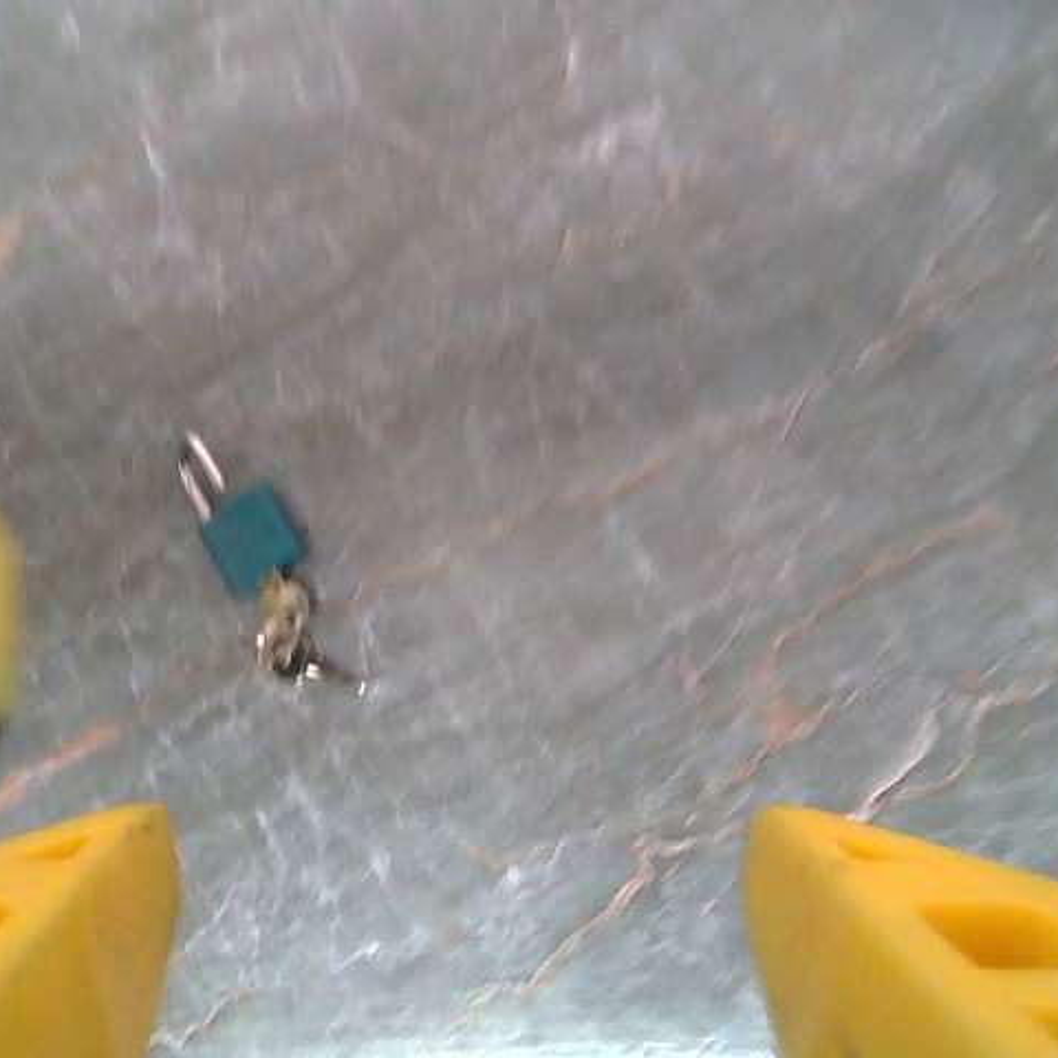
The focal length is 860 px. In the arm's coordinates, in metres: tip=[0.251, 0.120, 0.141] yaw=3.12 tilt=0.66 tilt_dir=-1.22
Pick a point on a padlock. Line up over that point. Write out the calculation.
Padlock: at (252, 536)
Spot straight below the gripper: (601, 738)
Gap right in the image ~ -0.095 m
Gap up in the image ~ 0.053 m
Image right, in the arm's axes = (cos(yaw), sin(yaw)) = (cos(3.12), sin(3.12)) = (-1.000, 0.022)
Image up, in the arm's axes = (-sin(yaw), cos(yaw)) = (-0.022, -1.000)
Move = gap right * image right + gap up * image up = -0.095 * (-1.000, 0.022) + 0.053 * (-0.022, -1.000) = (0.094, -0.055) m
Target = tip + move = (0.251, 0.120) + (0.094, -0.055) = (0.345, 0.065) m
Distance to move = sqrt(0.094**2 + (-0.055)**2) = 0.109 m
Lined up before the move (within 0.02 m)? 0.109 >= 0.02, so no
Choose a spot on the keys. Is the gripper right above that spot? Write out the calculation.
Keys: at (285, 635)
Spot straight below the gripper: (601, 738)
Gap right in the image ~ -0.088 m
Gap up in the image ~ 0.026 m
Image right, in the arm's axes = (cos(yaw), sin(yaw)) = (cos(3.12), sin(3.12)) = (-1.000, 0.022)
Image up, in the arm's axes = (-sin(yaw), cos(yaw)) = (-0.022, -1.000)
Move = gap right * image right + gap up * image up = -0.088 * (-1.000, 0.022) + 0.026 * (-0.022, -1.000) = (0.087, -0.028) m
Target = tip + move = (0.251, 0.120) + (0.087, -0.028) = (0.338, 0.092) m
Distance to move = sqrt(0.087**2 + (-0.028)**2) = 0.091 m
Lined up (within 0.02 m)? 0.091 >= 0.02, so no
